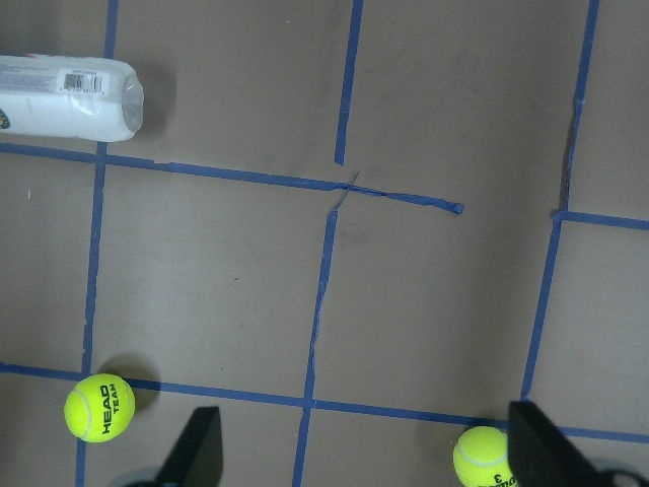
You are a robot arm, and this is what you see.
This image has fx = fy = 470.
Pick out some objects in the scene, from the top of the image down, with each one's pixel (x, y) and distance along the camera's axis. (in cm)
- white plastic bottle: [89, 98], 40.9 cm
- yellow tennis ball: [100, 406], 45.8 cm
- yellow tennis ball: [480, 454], 46.9 cm

